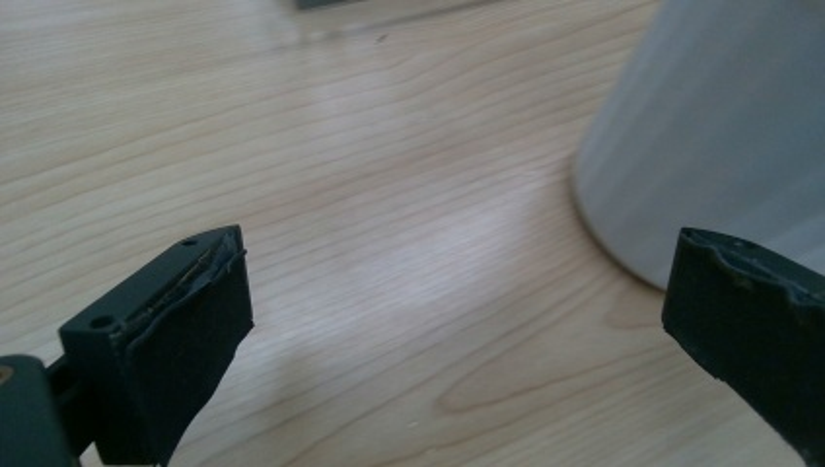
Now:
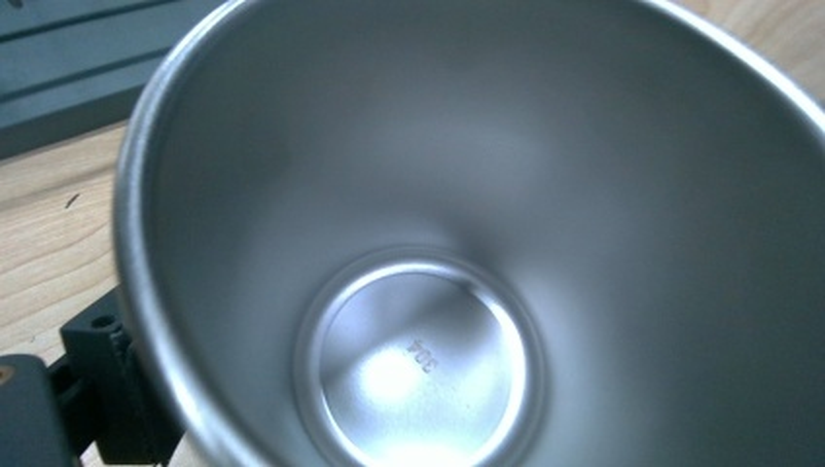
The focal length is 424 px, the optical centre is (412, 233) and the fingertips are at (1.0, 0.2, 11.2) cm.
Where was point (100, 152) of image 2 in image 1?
[399, 7]
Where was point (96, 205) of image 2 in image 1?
[400, 44]
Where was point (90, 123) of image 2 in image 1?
out of view
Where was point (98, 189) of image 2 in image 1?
[399, 33]
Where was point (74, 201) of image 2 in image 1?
[383, 39]
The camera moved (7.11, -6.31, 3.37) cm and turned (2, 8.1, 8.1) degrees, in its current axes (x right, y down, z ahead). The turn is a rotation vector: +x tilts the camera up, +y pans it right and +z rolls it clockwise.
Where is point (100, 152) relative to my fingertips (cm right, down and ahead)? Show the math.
Match in image 1: (399, 7)
Lens distortion: small
Corrected for the turn = (399, 7) rotated by (-2, -8.1, -8.1) degrees = (308, 30)
Shift in x = 308 - 100 = 208 px
Pixels from centre = 308 - 412 = -104 px
Depth = (focal length · move right - pixels from centre · move ahead) / shift = (424 · 7.11 - (-104) · 3.37) / 208 = (3014.64 - (-350.48)) / 208 = 3365.12 / 208 = 16.2 cm
Right of the camera ≈ -12.1 cm
Down from the camera ≈ -3.1 cm
From the fingertips = (right, down, depth) - fingertips = (-12.1, -3.1, 16.2) - (1.0, 0.2, 11.2) = (-13.1, -3.3, 5.0) cm
Between the fingers? no
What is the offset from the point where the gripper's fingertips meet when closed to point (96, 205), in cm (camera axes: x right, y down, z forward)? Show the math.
Match in image 1: (400, 44)
Lens distortion: small
Corrected for the turn = (400, 44) rotated by (-2, -8.1, -8.1) degrees = (314, 66)
Shift in x = 314 - 96 = 218 px
Pixels from centre = 314 - 412 = -98 px
Depth = (focal length · move right - pixels from centre · move ahead) / shift = (424 · 7.11 - (-98) · 3.37) / 218 = (3014.64 - (-330.26)) / 218 = 3344.9 / 218 = 15.3 cm
Right of the camera ≈ -11.6 cm
Down from the camera ≈ -1.0 cm
From the fingertips = (right, down, depth) - fingertips = (-11.6, -1.0, 15.3) - (1.0, 0.2, 11.2) = (-12.6, -1.2, 4.1) cm
Between the fingers? no
